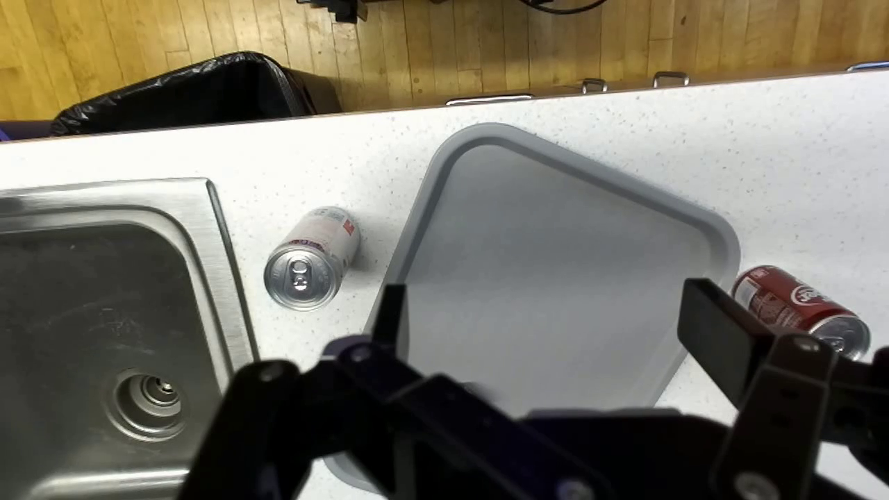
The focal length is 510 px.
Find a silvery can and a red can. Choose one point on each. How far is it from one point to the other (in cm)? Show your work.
Silvery can: at (319, 251), depth ≈ 37.2 cm
Red can: at (785, 302), depth ≈ 42.9 cm
Offset in the image plane ≈ 38.2 cm
Depth offset = 42.9 - 37.2 = 5.7 cm
Distance = sqrt(offset in the image plane^2 + depth offset^2) = sqrt(38.2^2 + 5.7^2) = 38.6 cm
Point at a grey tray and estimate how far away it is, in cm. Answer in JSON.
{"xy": [555, 244], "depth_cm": 47.7}
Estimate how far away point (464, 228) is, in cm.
47.1
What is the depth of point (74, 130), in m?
0.777
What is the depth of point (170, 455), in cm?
71.2
